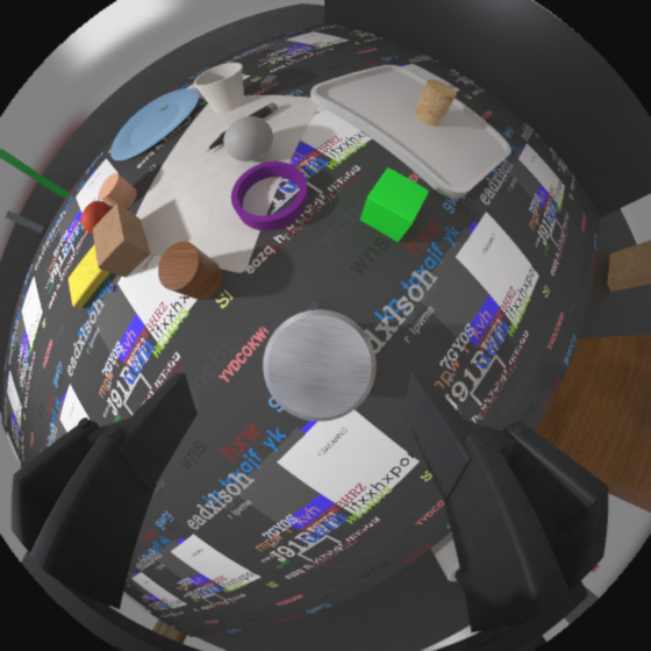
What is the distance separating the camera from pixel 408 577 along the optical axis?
98.7 centimetres

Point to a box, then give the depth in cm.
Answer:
[120, 242], 20.3 cm

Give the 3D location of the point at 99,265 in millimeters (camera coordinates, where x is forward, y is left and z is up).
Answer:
(200, 285, 75)

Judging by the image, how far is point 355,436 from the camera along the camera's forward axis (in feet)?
0.830

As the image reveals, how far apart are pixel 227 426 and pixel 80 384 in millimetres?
300

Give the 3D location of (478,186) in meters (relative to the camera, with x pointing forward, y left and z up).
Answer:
(0.279, -0.240, 0.218)

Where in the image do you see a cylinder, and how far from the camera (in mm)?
(188,271), 202 mm

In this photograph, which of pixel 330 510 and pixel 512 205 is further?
pixel 512 205

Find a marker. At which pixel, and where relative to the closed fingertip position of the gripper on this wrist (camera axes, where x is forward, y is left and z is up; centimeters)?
(259,113), offset (17.4, 9.1, 36.2)

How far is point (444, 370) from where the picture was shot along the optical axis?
26.0 centimetres

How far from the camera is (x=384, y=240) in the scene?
10.57 inches

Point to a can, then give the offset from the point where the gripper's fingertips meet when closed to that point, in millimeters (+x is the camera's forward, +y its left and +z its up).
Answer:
[319, 365], offset (59, -8, 4)

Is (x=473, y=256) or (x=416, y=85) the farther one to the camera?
(x=416, y=85)

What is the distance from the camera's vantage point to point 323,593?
23.0cm

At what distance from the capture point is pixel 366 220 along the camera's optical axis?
26.1 cm

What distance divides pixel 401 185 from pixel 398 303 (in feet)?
0.439

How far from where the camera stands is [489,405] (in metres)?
0.258

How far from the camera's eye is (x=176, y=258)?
0.665ft

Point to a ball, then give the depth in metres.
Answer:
(248, 138), 0.218 metres

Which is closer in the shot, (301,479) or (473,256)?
(301,479)

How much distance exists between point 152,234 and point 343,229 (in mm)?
268

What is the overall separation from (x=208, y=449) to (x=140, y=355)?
0.154 metres

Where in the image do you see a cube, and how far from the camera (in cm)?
[393, 205], 21.7 cm
